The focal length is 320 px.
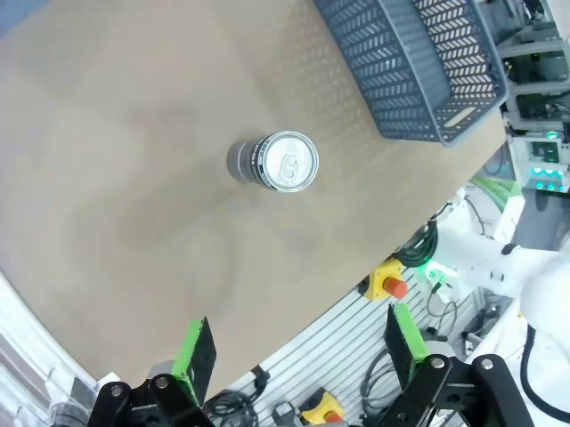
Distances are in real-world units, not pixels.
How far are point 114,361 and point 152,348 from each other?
6.6 centimetres

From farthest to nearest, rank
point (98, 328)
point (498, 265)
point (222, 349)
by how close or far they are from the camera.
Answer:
point (498, 265), point (222, 349), point (98, 328)

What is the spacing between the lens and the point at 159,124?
0.333m

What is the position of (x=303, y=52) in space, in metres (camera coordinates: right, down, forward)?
(0.015, -0.220, 0.356)

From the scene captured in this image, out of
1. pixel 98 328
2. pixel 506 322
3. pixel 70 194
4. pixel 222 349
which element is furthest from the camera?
pixel 506 322

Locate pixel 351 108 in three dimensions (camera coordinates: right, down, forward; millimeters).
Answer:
(78, -157, 393)

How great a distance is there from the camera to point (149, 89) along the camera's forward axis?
1.046 feet

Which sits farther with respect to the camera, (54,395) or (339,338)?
(339,338)

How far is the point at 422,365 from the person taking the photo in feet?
0.317

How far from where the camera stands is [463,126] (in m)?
0.341

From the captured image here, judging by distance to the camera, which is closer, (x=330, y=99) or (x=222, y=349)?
(x=330, y=99)

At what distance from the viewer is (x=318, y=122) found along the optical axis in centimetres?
38.5

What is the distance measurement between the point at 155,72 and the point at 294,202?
0.763 feet

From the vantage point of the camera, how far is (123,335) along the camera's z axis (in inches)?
14.95

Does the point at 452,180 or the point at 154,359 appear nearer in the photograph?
the point at 154,359

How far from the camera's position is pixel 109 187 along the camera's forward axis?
0.333 m

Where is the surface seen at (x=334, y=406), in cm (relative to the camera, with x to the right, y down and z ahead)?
(9.9, 40.7, 66.2)

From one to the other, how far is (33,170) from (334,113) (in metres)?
0.385

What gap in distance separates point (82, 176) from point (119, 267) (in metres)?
0.120

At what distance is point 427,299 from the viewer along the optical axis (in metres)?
0.698

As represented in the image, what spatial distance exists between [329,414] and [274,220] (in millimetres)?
521

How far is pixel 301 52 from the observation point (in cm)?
35.6

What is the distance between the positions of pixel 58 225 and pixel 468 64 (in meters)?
0.598
